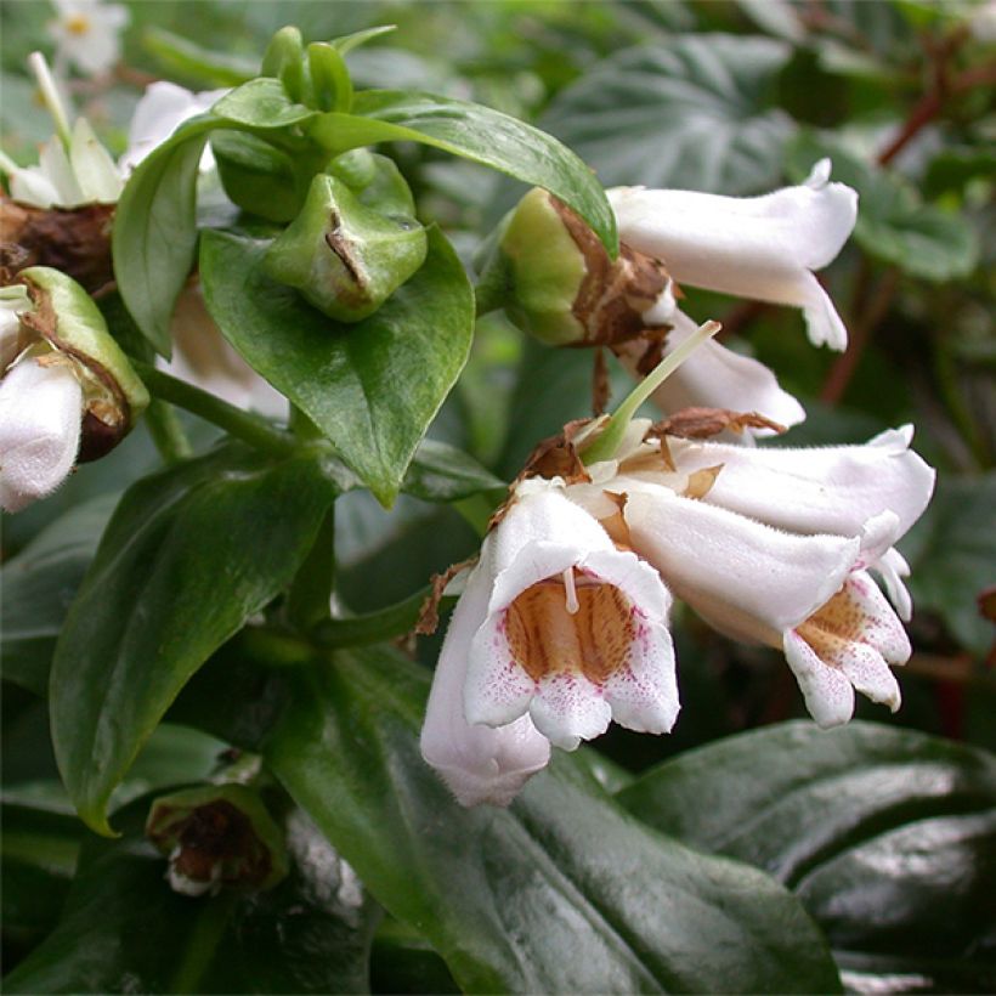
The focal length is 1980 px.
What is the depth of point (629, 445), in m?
0.230
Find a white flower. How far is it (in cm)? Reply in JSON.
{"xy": [782, 550], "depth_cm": 21.3}
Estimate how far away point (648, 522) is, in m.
0.219
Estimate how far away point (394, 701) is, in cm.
25.5
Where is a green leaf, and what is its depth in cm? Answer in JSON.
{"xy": [170, 599], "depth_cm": 24.3}
